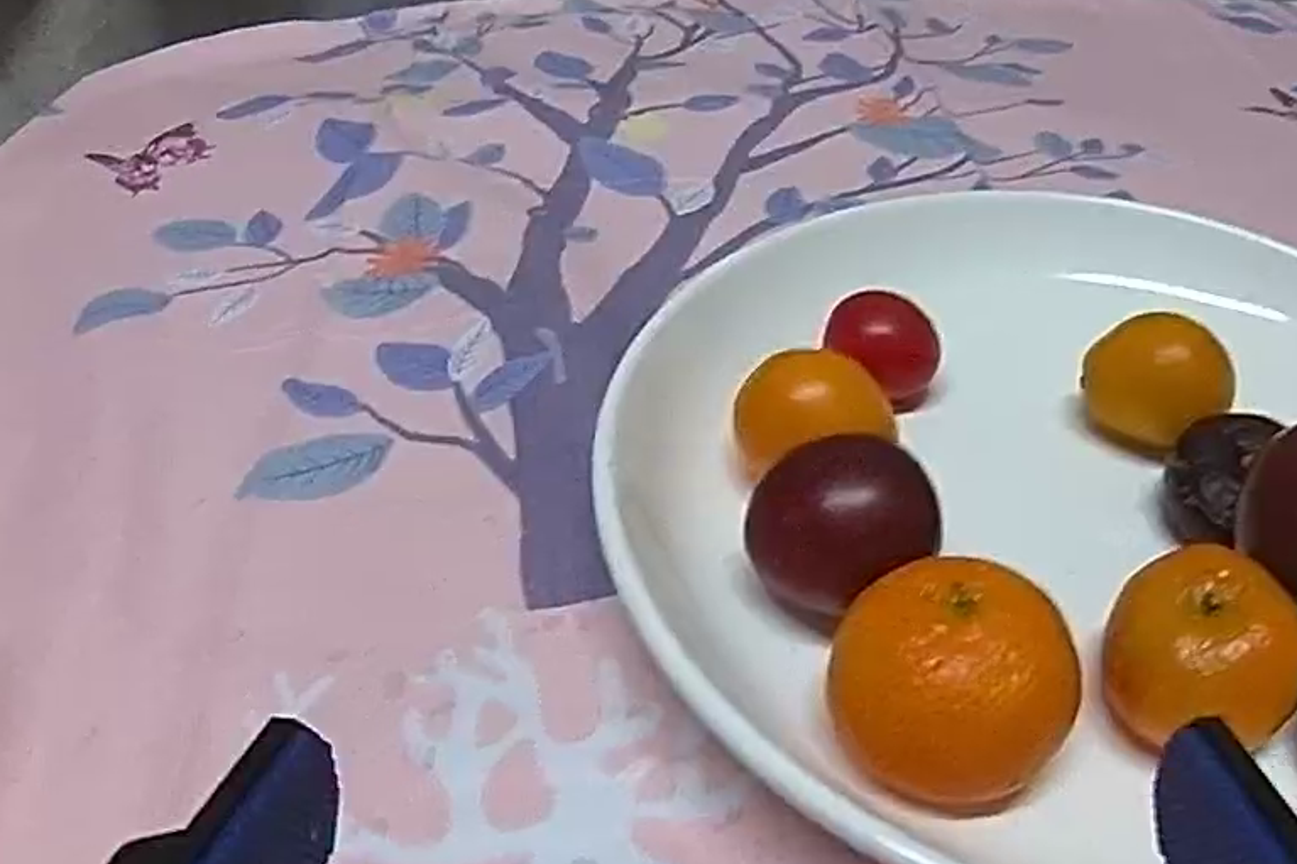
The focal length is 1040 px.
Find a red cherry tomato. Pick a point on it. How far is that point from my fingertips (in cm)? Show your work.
Where the fingertips would meet: pixel (741, 718), depth ~ 13.1 cm
Red cherry tomato: pixel (875, 330), depth ~ 26.9 cm
Forward = object depth - fingertip depth = 26.9 - 13.1 = 13.8 cm
Right of the fingertips ~ 3.5 cm
Down from the fingertips ~ -6.5 cm
Straight-line distance = sqrt(forward**2 + right**2 + down**2) = sqrt(13.8**2 + 3.5**2 + (-6.5)**2) = 15.7 cm
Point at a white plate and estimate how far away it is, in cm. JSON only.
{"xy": [1015, 283], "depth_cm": 31.7}
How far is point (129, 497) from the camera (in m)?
0.252
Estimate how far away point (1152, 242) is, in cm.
31.8
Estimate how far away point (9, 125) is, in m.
0.954
